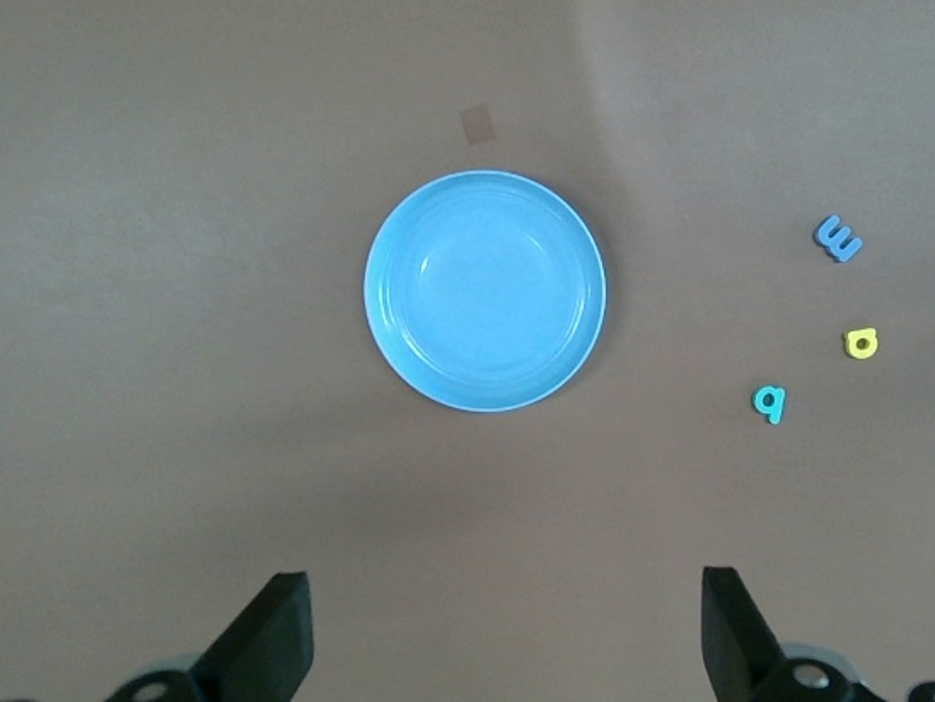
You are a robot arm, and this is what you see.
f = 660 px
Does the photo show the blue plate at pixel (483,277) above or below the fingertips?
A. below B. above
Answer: B
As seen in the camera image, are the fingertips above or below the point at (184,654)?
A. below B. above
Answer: B
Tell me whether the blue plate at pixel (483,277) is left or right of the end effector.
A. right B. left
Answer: B
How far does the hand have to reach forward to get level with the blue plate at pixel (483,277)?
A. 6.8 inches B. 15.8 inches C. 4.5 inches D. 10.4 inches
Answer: B
